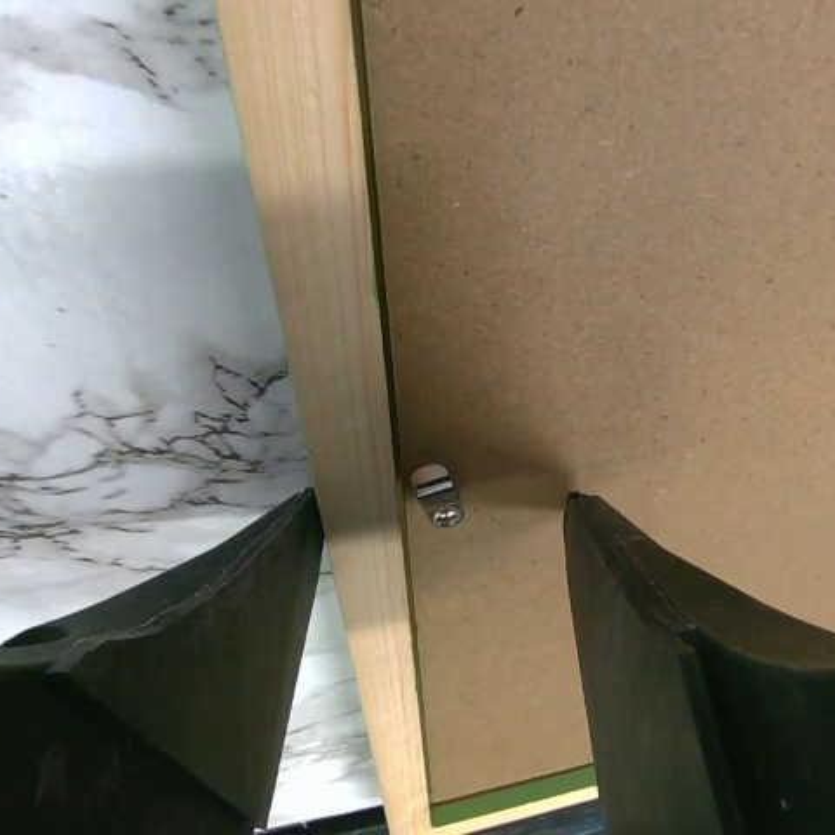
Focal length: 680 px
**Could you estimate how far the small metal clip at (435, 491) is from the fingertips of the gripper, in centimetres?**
0.6 cm

